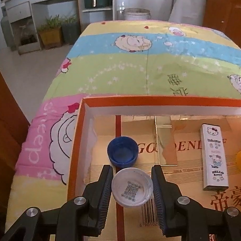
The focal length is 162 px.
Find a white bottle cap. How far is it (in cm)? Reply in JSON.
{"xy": [131, 187], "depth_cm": 11.6}
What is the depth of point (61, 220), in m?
0.06
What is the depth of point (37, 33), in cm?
127.6
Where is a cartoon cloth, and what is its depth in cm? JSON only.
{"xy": [157, 66], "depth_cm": 27.2}
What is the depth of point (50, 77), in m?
1.14
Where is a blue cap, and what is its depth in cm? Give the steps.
Position in the image: (122, 152)
Edges: (107, 155), (138, 148)
Size in the image = √((138 − 107)² + (155 − 148)²) = 32 px
True size ≈ 3.0 cm
Distance from the camera = focal length × true size / size in the image = 162 × 3.0 / 32 = 15.2 cm
